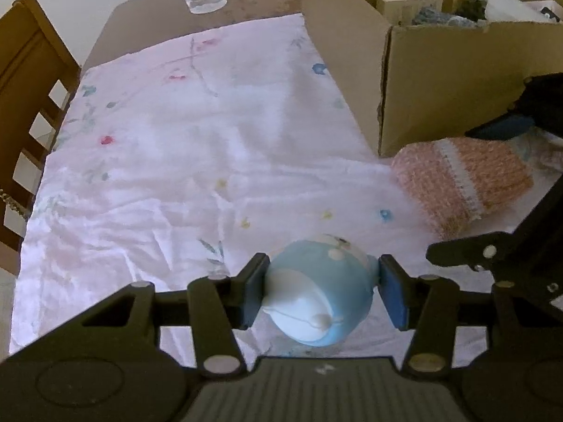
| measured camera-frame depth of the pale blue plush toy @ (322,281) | 12 centimetres |
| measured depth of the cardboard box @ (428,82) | 21 centimetres |
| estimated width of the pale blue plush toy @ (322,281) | 4 centimetres |
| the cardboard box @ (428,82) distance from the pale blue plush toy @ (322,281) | 15 centimetres |
